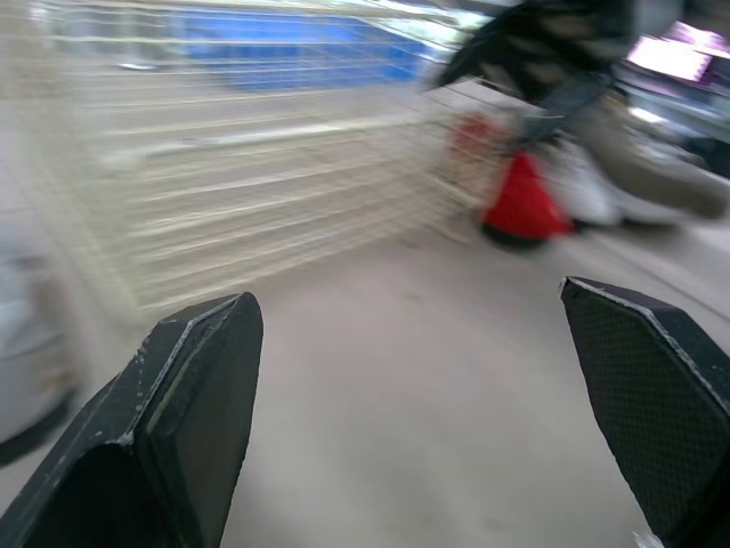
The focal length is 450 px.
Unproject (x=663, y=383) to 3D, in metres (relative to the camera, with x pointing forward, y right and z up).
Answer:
(0.067, 0.044, -0.017)

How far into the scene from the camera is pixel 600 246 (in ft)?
1.195

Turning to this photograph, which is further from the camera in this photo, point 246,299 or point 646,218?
point 646,218

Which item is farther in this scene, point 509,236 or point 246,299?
point 509,236

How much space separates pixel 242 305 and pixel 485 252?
10.25 inches

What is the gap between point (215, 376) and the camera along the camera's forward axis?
69 mm

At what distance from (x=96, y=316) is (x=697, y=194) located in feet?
1.488

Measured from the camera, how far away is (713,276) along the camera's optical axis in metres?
0.351

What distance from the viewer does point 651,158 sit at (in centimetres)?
40.1

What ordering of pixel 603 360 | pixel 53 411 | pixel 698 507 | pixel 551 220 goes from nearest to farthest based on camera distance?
pixel 698 507 → pixel 603 360 → pixel 53 411 → pixel 551 220

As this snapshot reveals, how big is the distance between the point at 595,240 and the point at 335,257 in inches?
8.81

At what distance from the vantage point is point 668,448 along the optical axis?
66 millimetres

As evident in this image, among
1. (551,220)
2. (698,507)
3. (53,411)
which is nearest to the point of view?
(698,507)

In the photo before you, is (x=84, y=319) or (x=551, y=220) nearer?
(x=84, y=319)

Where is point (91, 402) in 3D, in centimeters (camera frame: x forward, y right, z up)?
(6.0, -3.7, -1.7)

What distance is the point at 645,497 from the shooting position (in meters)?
0.072

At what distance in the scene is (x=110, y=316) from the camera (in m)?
0.208

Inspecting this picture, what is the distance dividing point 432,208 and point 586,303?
0.263m

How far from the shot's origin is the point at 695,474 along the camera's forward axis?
61 mm

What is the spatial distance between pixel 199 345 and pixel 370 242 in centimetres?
24.1

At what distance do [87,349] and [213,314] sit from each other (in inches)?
5.93

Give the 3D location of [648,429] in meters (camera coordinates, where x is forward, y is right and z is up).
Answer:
(0.071, 0.044, -0.025)

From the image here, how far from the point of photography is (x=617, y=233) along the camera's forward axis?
0.388m
